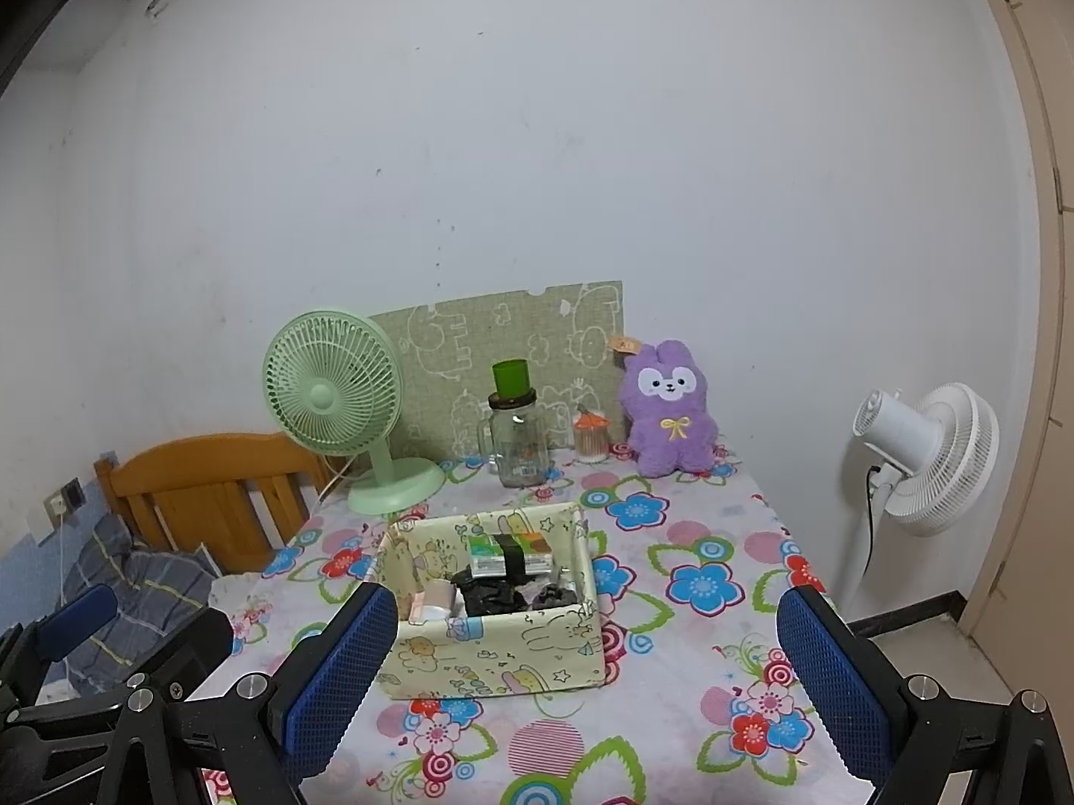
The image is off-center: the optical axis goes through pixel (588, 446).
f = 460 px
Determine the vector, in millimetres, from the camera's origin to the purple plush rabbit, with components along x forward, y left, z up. (673, -113, 91)
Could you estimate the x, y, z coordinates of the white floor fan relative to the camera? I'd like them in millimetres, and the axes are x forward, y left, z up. (610, -598, 18)
